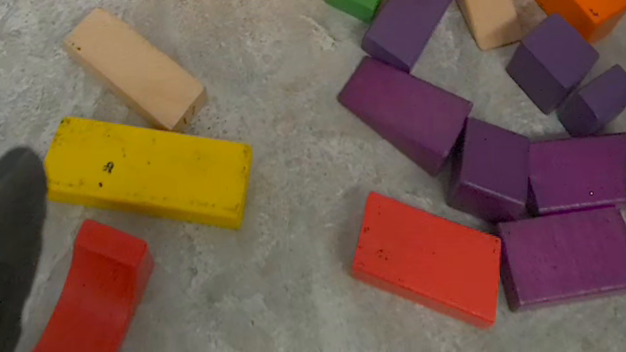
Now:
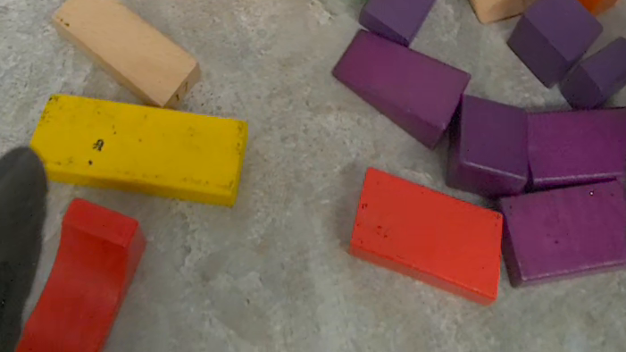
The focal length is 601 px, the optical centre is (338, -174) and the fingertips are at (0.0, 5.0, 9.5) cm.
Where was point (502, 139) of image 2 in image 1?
[503, 164]
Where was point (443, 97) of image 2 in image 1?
[445, 123]
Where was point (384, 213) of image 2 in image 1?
[385, 237]
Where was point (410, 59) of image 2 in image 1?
[411, 85]
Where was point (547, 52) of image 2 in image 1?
[545, 79]
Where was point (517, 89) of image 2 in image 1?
[516, 116]
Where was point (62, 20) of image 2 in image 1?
[74, 45]
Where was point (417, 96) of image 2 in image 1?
[419, 122]
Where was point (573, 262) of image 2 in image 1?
[570, 287]
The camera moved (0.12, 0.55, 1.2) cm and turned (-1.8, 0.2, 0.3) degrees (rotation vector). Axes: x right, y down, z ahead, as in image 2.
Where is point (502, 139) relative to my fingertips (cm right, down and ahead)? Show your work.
Same point in image 1: (503, 164)
Lens distortion: small
Without the rotation = (503, 164) rotated by (1.8, -0.2, -0.3) degrees = (500, 138)
Disparity in x = 500 - 502 = -2 px, too small to triangulate
Estimated depth ≈ 26.3 cm
Right of the camera ≈ 7.2 cm
Down from the camera ≈ 12.8 cm
From the fingertips = (right, down, depth) - fingertips = (7.2, 12.8, 26.3) - (0.0, 5.0, 9.5) = (7.2, 7.8, 16.8) cm
Between the fingers? no
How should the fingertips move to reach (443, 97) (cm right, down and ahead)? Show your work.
Same point in image 1: (445, 123)
Lens distortion: small
Without the rotation = (445, 123) rotated by (1.8, -0.2, -0.3) degrees = (443, 99)
Disparity in y = 99 - 97 = 2 px, too small to triangulate
Estimated depth ≈ 28.0 cm
Right of the camera ≈ 4.9 cm
Down from the camera ≈ 11.8 cm
From the fingertips = (right, down, depth) - fingertips = (4.9, 11.8, 28.0) - (0.0, 5.0, 9.5) = (4.9, 6.8, 18.5) cm
Between the fingers? no
